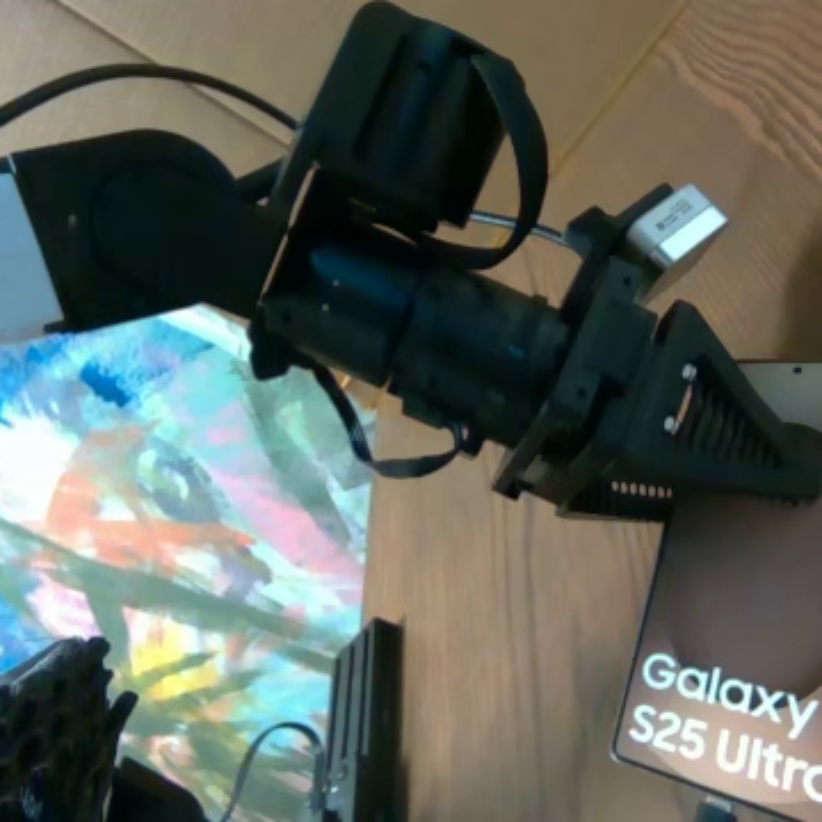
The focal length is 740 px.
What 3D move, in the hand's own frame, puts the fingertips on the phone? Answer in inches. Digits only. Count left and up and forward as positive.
-4, -5, 4
